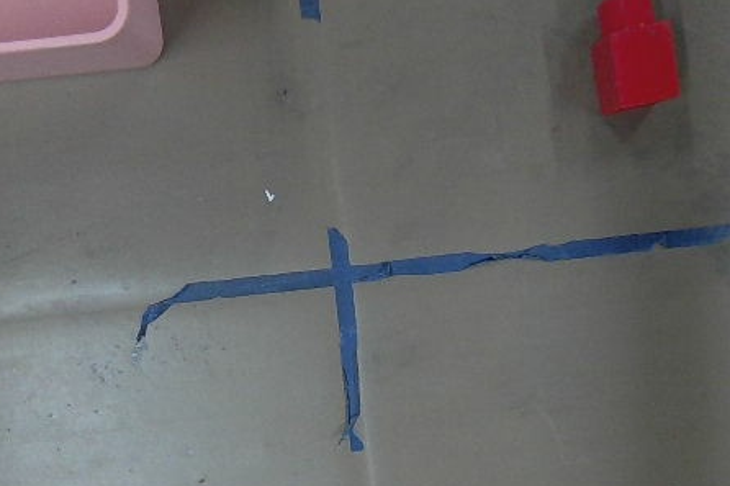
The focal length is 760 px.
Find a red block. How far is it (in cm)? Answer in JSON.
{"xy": [634, 54], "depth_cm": 37.3}
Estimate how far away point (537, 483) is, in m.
0.448
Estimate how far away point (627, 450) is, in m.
0.446
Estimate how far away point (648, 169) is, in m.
0.416
